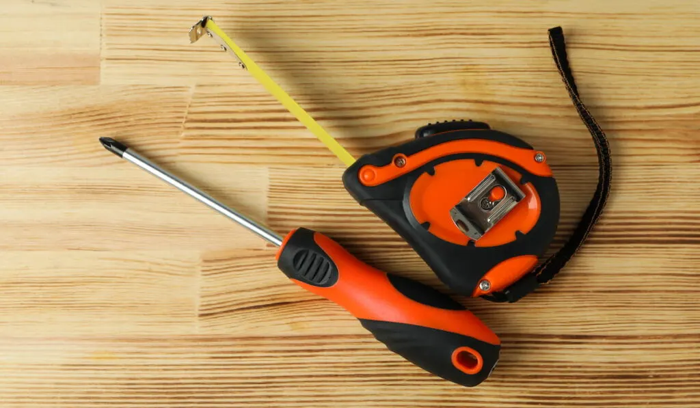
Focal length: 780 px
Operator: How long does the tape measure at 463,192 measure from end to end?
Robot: 18.5 cm
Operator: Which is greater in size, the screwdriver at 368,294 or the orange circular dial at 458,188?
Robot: The screwdriver
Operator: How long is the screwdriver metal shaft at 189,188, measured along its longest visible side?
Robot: 9.3 cm
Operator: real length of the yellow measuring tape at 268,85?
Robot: 9.1 cm
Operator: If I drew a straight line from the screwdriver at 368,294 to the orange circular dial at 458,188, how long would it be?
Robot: 5.8 cm
